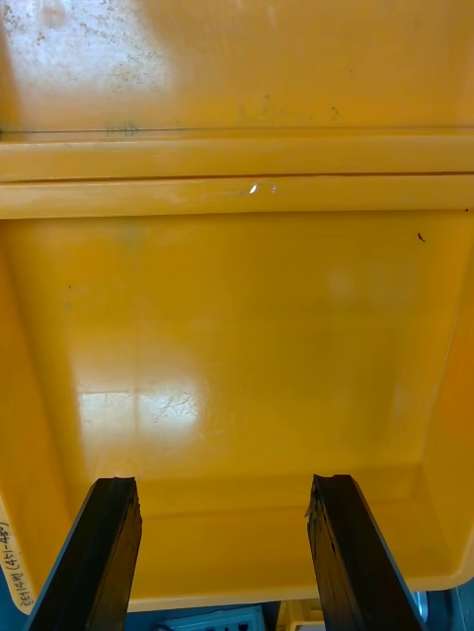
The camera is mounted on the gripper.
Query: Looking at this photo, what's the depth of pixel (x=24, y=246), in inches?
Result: 9.3in
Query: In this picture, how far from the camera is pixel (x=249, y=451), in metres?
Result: 0.313m
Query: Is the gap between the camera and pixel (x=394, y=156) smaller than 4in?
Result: No
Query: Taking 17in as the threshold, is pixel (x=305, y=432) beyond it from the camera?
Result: No
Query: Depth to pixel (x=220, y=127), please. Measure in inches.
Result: 8.5in
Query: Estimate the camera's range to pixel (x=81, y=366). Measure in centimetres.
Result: 27.4cm
